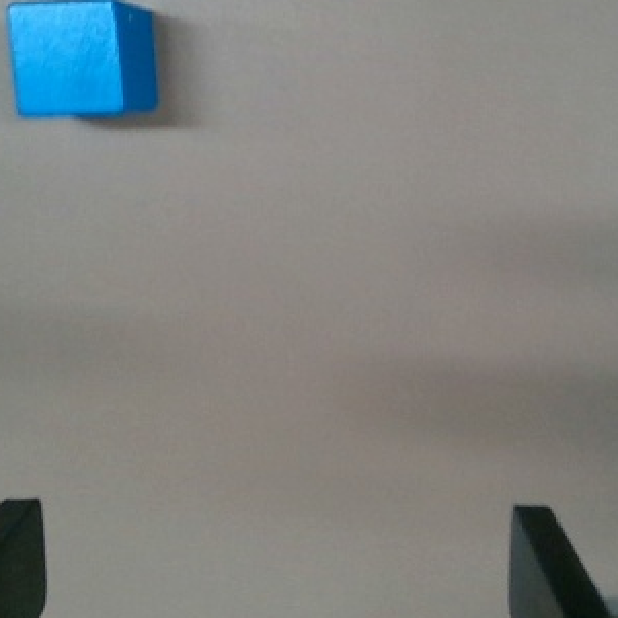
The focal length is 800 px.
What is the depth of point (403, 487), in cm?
41.1
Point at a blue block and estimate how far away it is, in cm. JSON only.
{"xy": [83, 52], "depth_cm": 33.5}
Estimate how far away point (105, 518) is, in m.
0.43
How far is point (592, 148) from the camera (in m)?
0.37
